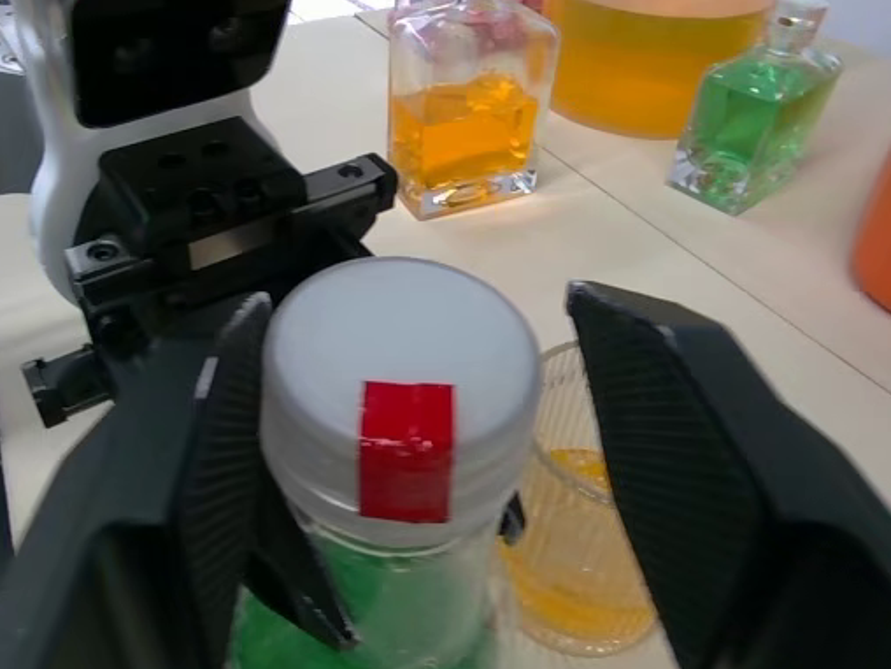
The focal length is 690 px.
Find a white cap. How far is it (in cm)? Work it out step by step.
Location: (392, 320)
Endpoints: (393, 547), (407, 259)
Apparent size = √((407 - 393)² + (547 - 259)²) = 288 px
True size ≈ 4.0 cm
Depth = focal length × true size / apparent size = 690 × 4.0 / 288 = 9.6 cm
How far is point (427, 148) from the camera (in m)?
0.424
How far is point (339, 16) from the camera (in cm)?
73.0
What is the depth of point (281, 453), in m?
0.089
